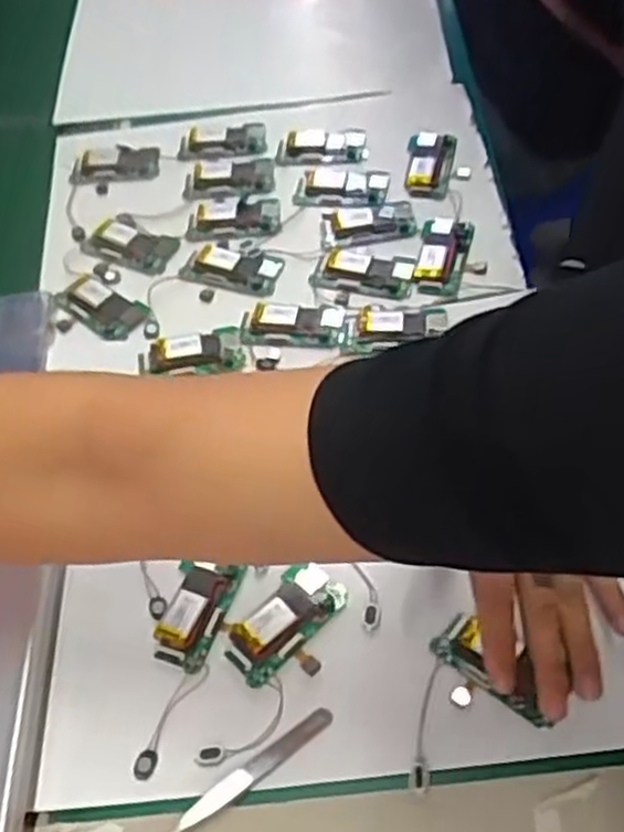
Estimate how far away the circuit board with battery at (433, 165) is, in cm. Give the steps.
Endpoints: (430, 131), (430, 198)
Real size ~ 5.3 cm
Size in the image = 198 - 131 = 67 px
Focal length ~ 840 px
Distance from the camera = focal length * real size / size in the image = 840 * 5.3 / 67 = 66.4 cm
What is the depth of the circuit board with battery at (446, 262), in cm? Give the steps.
Endpoints: (450, 219), (434, 295)
Real size ~ 5.7 cm
Size in the image = sqrt((450 - 434)**2 + (295 - 219)**2) = 78 px
Distance from the camera = focal length * real size / size in the image = 840 * 5.7 / 78 = 61.4 cm
